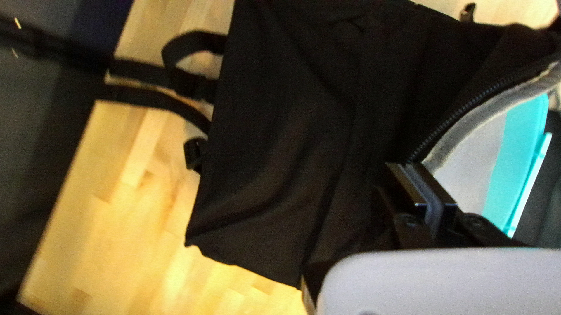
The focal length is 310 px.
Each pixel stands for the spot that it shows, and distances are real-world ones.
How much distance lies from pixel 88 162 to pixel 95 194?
0.149ft

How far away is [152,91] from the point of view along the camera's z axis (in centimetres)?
39.3

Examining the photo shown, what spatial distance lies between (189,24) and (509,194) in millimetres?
400

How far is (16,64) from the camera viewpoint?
1.419 ft

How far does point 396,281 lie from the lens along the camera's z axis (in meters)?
0.073

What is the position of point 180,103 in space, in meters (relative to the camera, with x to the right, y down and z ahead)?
(-0.126, -0.079, 0.394)

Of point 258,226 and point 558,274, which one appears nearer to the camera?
point 558,274

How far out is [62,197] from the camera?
0.437m

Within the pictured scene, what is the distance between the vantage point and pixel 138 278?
0.433 meters

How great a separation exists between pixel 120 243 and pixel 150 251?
46 millimetres

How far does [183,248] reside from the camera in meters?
0.420

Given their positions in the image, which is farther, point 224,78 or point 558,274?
point 224,78

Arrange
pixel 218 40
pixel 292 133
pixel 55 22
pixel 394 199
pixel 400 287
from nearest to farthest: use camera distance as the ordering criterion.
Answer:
1. pixel 400 287
2. pixel 394 199
3. pixel 292 133
4. pixel 218 40
5. pixel 55 22

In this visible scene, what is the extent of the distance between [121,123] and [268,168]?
243 mm

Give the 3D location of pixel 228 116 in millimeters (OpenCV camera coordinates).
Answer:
(-51, -49, 311)

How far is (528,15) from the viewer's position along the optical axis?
34.0 centimetres

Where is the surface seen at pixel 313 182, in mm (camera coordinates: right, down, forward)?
(34, 17, 294)

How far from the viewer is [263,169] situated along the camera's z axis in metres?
0.297

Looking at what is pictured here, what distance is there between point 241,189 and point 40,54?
1.293 feet

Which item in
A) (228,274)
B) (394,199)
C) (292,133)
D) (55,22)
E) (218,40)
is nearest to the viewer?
(394,199)

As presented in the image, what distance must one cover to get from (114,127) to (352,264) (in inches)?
16.69

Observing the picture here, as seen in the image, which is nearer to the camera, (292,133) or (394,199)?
(394,199)

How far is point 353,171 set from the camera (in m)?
0.281
